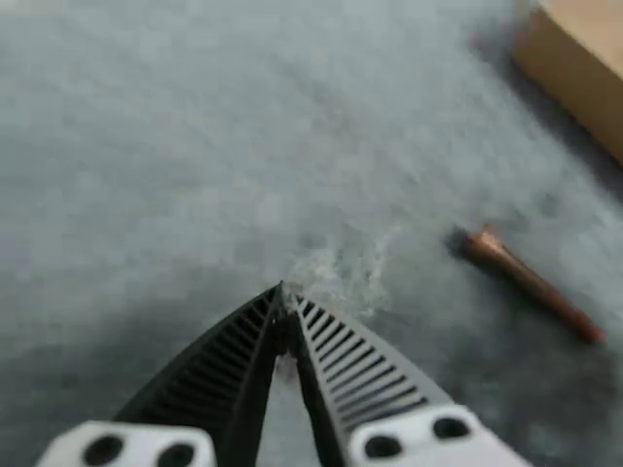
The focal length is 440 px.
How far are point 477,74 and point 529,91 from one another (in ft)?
0.11

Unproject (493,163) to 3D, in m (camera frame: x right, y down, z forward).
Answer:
(0.102, -0.040, 0.246)

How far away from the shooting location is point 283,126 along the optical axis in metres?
0.27

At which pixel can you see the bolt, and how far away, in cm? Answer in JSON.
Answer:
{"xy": [527, 281], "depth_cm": 20.4}

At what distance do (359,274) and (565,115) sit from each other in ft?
0.53

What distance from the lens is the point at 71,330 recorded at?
0.21 m

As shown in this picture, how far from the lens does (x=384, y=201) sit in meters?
0.24

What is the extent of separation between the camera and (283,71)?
29.1 cm

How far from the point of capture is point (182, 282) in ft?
0.71

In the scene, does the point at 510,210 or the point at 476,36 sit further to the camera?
the point at 476,36

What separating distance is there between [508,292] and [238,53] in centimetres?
22.8

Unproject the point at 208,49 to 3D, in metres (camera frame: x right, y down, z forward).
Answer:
(-0.070, -0.129, 0.305)

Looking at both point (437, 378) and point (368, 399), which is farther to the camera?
point (437, 378)

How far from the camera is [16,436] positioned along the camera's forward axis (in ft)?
0.61

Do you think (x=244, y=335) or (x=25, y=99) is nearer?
(x=244, y=335)

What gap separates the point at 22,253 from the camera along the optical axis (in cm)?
22.8

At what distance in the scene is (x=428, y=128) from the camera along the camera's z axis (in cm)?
26.0
